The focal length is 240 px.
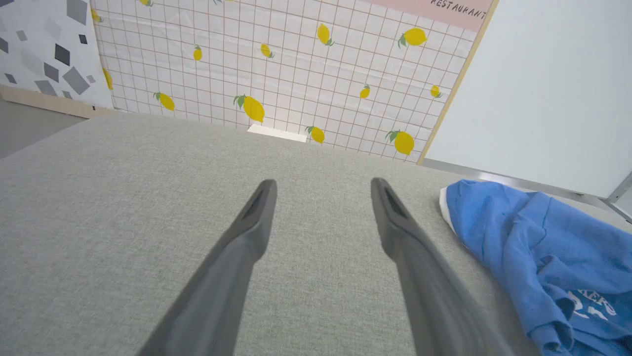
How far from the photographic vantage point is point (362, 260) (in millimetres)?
224

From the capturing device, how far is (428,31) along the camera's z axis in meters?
0.73

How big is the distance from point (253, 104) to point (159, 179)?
2.214 ft

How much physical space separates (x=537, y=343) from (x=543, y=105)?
122.5 cm

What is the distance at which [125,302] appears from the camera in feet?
0.53

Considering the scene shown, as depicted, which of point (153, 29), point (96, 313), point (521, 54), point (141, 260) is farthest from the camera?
point (521, 54)

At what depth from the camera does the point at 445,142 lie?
43.60 inches

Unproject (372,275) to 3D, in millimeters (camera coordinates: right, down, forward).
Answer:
(52, 95, 213)

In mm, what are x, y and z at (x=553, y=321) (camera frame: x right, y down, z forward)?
(168, 107, 157)

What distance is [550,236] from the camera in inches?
9.78

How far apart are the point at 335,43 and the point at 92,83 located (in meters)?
0.92

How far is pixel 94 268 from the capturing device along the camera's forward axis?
17.4cm

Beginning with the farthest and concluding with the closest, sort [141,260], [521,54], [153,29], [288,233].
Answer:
[521,54]
[153,29]
[288,233]
[141,260]

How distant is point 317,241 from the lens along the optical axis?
0.23 m

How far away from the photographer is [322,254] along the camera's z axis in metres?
0.22

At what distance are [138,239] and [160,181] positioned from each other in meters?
0.08

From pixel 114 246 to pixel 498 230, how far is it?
0.38 metres

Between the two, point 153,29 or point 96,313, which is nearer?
point 96,313

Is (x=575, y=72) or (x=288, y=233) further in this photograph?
(x=575, y=72)

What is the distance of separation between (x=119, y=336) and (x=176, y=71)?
91.2cm

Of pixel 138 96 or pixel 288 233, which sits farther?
pixel 138 96

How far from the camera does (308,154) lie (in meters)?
0.39

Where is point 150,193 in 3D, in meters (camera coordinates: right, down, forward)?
(-0.168, 0.026, 0.246)
